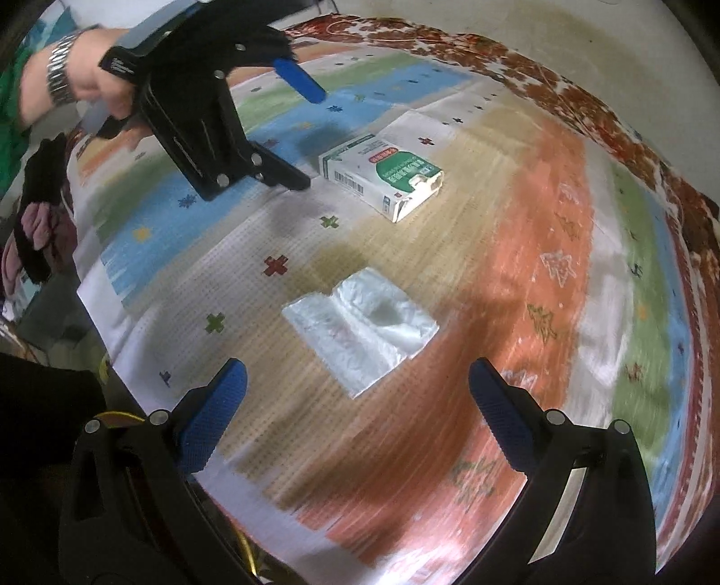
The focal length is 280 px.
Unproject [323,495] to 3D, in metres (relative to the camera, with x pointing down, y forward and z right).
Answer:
(0.115, 0.118, -0.019)

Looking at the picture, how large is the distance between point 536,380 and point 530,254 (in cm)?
11.5

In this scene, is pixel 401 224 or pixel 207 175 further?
pixel 401 224

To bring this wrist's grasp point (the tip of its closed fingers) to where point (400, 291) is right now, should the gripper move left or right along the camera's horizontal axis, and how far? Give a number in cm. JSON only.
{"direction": "right", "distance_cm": 2.6}

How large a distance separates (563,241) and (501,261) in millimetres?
100

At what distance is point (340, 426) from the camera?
0.140m

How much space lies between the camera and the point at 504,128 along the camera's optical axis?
0.343 meters

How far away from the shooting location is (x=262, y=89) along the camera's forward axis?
0.388 m

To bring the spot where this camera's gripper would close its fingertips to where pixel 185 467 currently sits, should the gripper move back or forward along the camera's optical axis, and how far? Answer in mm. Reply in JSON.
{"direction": "back", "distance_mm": 76}

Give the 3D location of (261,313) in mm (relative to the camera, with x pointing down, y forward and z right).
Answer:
(19, 173, -63)

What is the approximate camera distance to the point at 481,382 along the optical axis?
9.7 cm

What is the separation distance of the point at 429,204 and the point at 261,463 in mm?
238

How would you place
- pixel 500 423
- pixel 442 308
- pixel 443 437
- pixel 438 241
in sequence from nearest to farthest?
pixel 500 423
pixel 443 437
pixel 442 308
pixel 438 241

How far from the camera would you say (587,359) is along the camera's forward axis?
0.167 meters

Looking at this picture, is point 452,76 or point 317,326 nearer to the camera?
point 317,326

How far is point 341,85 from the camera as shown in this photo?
1.289 ft

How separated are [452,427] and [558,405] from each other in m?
0.092

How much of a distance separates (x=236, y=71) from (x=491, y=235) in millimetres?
710

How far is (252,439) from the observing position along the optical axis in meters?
0.132

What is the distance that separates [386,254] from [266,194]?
125 mm

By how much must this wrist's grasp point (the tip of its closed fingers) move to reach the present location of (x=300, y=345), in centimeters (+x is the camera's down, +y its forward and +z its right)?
(0.0, 3.4, -3.6)

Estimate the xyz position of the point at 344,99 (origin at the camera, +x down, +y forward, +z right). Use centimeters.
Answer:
(-28.6, 35.8, -2.0)

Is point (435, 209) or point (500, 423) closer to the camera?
point (500, 423)

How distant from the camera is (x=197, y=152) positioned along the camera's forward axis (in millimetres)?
108

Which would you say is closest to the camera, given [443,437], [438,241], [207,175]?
[207,175]

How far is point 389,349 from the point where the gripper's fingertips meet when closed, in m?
0.029

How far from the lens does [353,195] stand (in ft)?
0.784
